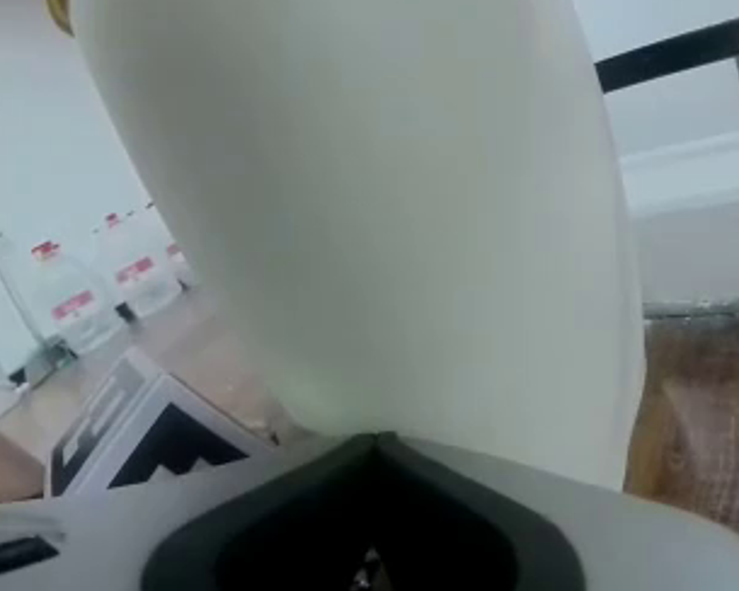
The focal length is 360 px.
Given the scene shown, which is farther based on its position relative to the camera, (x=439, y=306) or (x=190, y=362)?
(x=190, y=362)

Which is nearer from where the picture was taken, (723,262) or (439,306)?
(439,306)

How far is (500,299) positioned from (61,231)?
2.227 metres

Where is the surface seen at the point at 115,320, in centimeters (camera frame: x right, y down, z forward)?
(-128.1, 15.6, 166.5)

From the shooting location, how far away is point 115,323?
1663 millimetres

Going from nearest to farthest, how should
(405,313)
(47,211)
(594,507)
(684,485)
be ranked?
(594,507) → (405,313) → (684,485) → (47,211)

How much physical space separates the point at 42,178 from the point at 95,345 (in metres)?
0.938

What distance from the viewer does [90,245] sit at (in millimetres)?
1642

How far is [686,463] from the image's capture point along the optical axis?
0.708ft

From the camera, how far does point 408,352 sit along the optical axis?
10.8cm

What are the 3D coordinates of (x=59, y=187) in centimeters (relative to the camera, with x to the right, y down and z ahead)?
(-166.1, -52.5, 157.2)

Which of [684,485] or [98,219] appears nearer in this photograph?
[684,485]

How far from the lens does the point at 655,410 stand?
0.881ft

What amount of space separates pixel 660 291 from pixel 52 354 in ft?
7.248

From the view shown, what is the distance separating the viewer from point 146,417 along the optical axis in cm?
11.2

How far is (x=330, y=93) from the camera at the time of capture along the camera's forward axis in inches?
3.32

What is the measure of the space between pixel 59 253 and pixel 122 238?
13.08 inches

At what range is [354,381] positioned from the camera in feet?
0.366

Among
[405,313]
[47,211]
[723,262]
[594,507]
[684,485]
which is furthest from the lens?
[47,211]

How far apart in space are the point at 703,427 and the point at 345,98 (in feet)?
1.146

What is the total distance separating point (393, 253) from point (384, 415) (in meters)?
0.051

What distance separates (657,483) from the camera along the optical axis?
0.716 feet

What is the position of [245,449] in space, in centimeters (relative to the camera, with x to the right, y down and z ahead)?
(-4.3, 5.4, 12.3)
